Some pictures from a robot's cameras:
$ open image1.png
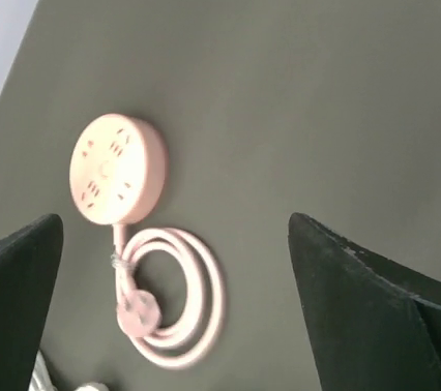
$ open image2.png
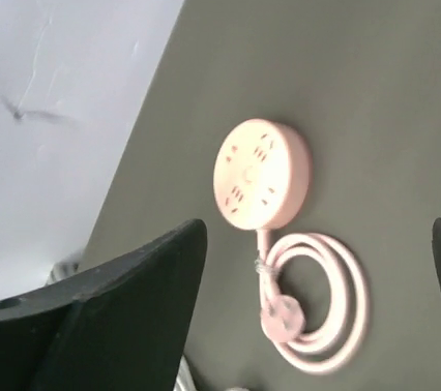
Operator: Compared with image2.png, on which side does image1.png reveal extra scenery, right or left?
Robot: Right.
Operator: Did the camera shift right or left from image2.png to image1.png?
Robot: Right.
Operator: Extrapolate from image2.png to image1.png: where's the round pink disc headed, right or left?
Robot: Left.
